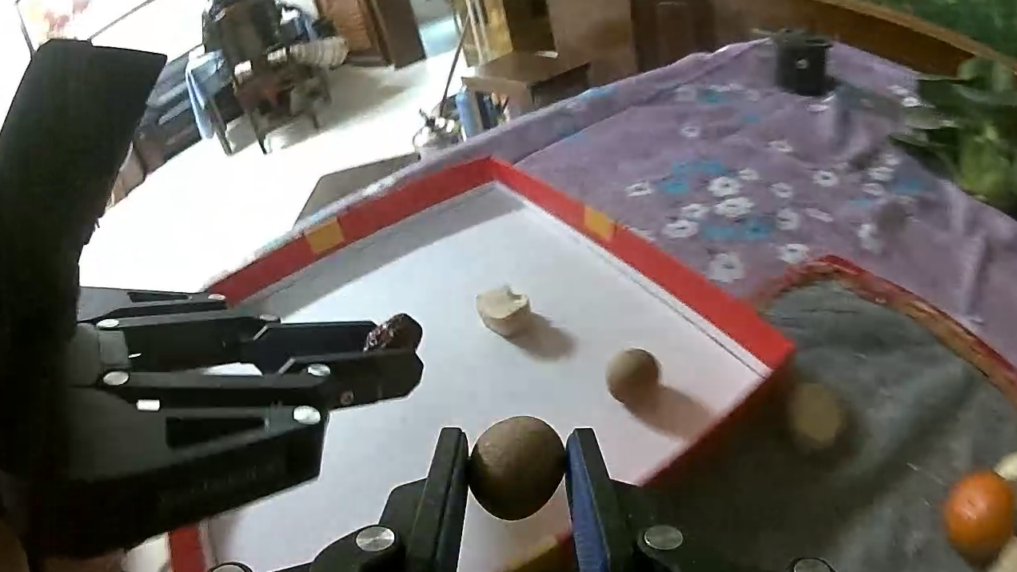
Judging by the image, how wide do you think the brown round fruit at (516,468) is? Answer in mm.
The physical width of the brown round fruit at (516,468) comes out to 23 millimeters.
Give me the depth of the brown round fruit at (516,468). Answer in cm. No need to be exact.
Along the camera's viewing axis, the brown round fruit at (516,468) is 11 centimeters out.
